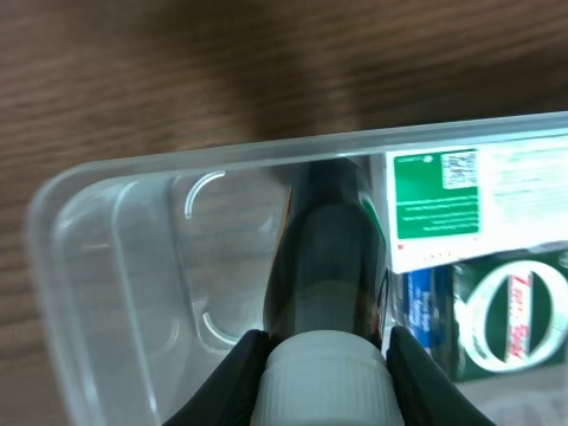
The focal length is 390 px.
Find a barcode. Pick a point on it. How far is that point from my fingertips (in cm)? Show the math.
Where the fingertips would meet: at (311, 349), depth ≈ 9.5 cm
Barcode: at (459, 161), depth ≈ 14.9 cm
Forward = object depth − fingertip depth = 14.9 − 9.5 = 5.4 cm
Right of the fingertips ≈ 5.7 cm
Down from the fingertips ≈ -5.4 cm
Straight-line distance = √(forward² + right² + down²) = √(5.4² + 5.7² + (-5.4)²) = 9.5 cm
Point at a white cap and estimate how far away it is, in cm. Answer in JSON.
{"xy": [326, 388], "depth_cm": 6.5}
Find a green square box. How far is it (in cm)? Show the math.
Pixel: (436, 175)
Edge pixels: (434, 153), (439, 236)
Size in the image = √((439 − 434)² + (236 − 153)²) = 83 px
True size ≈ 3.4 cm
Depth = focal length × true size ÷ size in the image = 390 × 3.4 ÷ 83 = 16.0 cm
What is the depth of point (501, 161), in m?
0.151
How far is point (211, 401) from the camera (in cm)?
6.0
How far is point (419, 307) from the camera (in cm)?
18.6
